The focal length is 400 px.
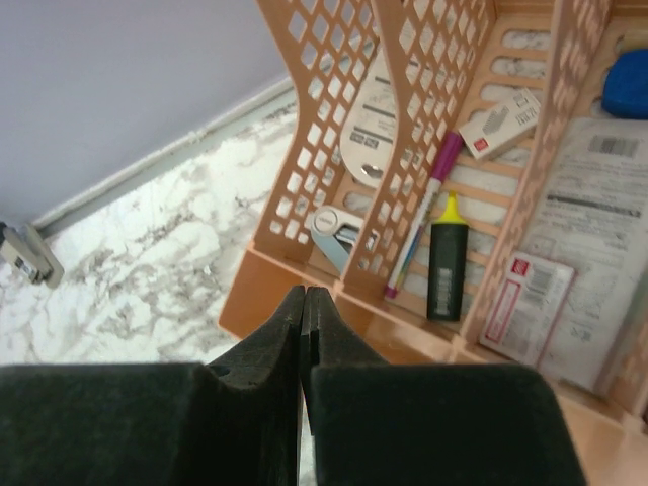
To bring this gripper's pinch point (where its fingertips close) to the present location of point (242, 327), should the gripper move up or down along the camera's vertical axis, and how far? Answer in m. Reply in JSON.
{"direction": "down", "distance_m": 0.045}

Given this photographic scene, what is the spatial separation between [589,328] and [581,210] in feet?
0.25

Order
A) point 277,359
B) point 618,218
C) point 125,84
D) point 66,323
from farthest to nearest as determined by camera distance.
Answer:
point 66,323 → point 125,84 → point 618,218 → point 277,359

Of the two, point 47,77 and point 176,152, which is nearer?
point 47,77

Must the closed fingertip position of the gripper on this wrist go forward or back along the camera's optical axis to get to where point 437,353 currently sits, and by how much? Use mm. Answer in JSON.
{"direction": "forward", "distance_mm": 139}

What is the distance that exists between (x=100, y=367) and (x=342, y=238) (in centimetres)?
29.9

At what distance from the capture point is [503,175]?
0.30 meters

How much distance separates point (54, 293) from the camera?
0.56 meters

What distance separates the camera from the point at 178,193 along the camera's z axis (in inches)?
18.77

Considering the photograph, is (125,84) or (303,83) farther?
(125,84)

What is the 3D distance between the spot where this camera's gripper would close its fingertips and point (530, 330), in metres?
0.18

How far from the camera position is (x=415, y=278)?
32.0 cm

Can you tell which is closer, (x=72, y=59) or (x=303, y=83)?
(x=303, y=83)

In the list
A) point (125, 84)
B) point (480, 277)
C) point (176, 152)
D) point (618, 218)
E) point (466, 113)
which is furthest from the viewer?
point (176, 152)

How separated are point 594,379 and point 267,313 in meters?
0.23

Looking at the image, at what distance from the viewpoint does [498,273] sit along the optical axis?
0.818ft

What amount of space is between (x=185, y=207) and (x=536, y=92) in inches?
14.62

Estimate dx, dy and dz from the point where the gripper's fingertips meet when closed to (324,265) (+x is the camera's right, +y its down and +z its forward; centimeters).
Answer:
(0.6, 0.0, 20.6)

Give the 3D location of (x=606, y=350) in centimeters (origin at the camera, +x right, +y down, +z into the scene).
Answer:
(17.2, 6.5, 24.1)

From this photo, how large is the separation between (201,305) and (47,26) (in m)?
0.28

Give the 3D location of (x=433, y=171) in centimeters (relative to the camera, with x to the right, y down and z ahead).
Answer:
(8.6, -5.8, 31.7)

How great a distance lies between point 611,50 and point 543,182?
0.10 meters

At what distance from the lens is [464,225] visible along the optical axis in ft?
0.97

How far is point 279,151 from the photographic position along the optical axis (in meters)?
0.41

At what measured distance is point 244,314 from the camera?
311 millimetres

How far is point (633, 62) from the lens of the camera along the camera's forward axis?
258 mm

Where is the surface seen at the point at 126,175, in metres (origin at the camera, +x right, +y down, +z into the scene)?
(-0.270, -0.094, 0.536)
